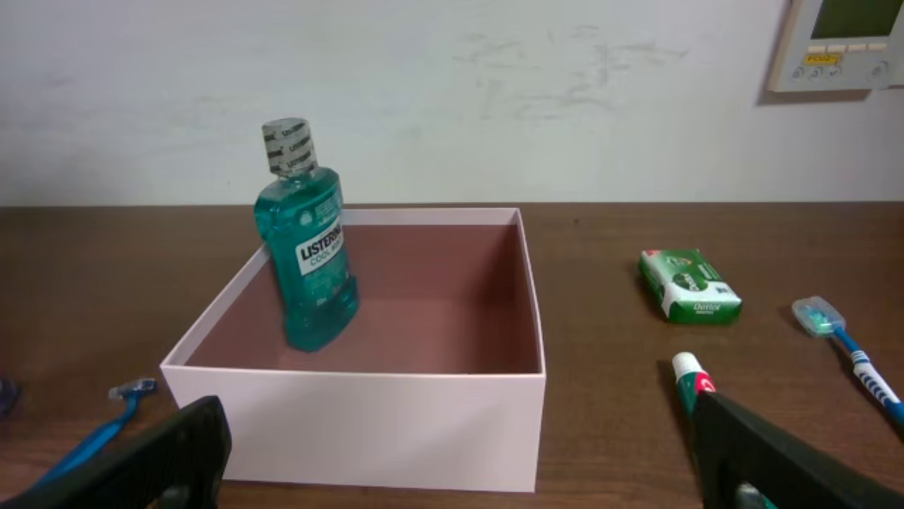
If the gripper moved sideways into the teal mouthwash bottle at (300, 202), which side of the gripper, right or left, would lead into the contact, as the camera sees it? left
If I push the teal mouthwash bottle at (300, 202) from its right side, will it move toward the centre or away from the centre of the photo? away from the centre
